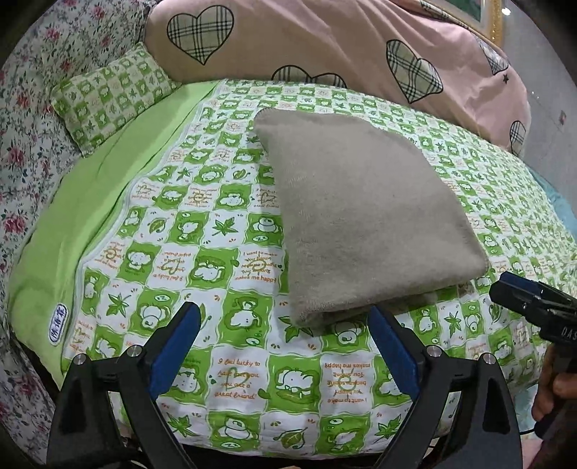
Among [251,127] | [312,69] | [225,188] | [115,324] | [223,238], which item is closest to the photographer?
[115,324]

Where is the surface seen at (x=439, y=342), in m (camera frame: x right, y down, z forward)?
(0.154, 0.098, 0.165)

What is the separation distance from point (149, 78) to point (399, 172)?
2.210 feet

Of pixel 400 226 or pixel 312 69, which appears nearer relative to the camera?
pixel 400 226

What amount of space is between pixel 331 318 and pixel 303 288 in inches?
1.44

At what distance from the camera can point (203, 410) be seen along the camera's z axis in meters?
0.13

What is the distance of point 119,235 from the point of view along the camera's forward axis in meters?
0.22

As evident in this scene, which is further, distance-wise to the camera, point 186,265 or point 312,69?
point 312,69

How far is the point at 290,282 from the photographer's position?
0.17 metres

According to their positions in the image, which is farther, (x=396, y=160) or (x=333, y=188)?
(x=396, y=160)

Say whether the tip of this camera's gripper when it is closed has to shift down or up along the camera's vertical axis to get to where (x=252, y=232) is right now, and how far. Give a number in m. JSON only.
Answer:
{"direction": "up", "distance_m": 0.046}

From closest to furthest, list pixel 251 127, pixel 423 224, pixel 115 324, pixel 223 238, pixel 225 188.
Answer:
pixel 115 324
pixel 423 224
pixel 223 238
pixel 225 188
pixel 251 127

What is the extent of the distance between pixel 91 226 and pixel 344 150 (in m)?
0.35

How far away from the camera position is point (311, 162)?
0.745 ft

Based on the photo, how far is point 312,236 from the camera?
0.569 feet

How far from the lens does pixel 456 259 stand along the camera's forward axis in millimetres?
177

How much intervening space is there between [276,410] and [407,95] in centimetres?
79.4

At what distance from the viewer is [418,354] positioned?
73 mm

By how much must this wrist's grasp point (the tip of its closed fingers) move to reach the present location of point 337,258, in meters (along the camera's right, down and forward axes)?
(0.041, -0.023, 0.036)

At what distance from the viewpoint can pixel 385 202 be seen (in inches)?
7.79

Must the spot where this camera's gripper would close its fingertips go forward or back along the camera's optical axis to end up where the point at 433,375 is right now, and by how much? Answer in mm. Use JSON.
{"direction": "back", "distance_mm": 72}

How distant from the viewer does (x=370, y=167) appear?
0.23 m

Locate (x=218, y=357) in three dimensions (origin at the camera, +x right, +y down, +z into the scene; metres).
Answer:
(-0.051, 0.089, 0.153)

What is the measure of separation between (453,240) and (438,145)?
370 mm

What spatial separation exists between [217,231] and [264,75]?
0.53 m

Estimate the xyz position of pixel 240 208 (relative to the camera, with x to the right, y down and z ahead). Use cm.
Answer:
(-5.2, -4.1, 26.2)

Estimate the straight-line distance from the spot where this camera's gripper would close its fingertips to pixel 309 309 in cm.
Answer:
2.9
